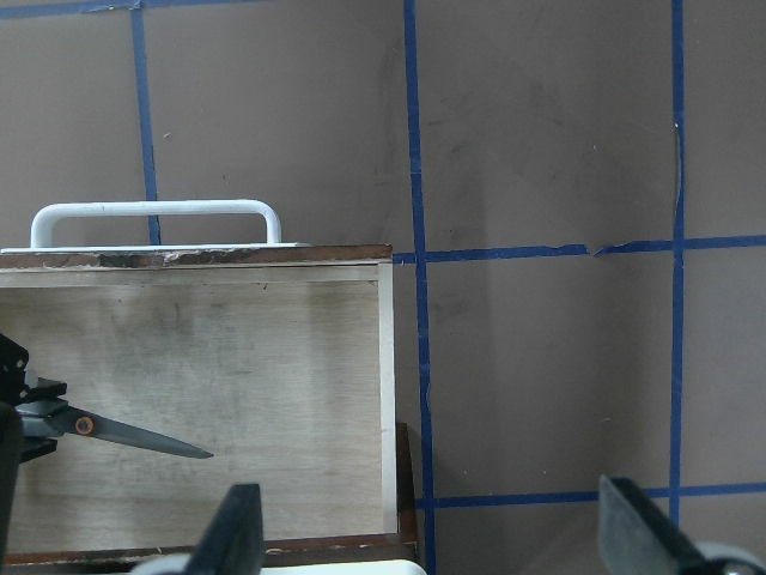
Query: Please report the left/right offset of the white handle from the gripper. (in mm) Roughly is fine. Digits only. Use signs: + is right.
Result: -243
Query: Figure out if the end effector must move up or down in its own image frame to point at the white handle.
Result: up
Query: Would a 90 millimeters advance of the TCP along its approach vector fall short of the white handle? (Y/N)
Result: Y
